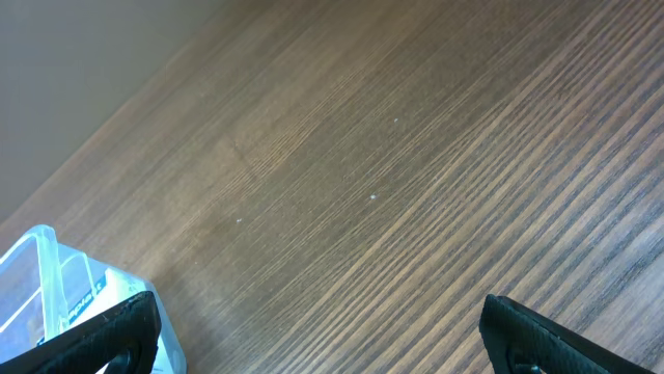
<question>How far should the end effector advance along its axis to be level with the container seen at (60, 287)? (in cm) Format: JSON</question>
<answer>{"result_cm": 7.8}</answer>
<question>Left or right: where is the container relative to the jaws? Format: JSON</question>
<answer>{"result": "left"}</answer>
